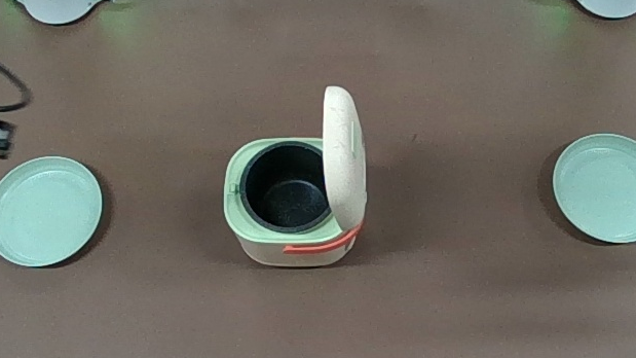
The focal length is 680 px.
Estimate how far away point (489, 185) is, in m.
1.161
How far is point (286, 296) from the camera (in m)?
1.100
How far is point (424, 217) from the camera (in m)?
1.140
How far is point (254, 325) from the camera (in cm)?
108.5
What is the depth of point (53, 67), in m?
1.265
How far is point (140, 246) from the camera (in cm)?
114.0
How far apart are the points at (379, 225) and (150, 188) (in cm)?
40.1
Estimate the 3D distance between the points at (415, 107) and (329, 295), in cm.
38.0
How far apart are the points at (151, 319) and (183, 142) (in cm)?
32.2
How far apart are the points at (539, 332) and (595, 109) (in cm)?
42.4
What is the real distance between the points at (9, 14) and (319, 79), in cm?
61.5
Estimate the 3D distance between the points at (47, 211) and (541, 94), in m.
0.895
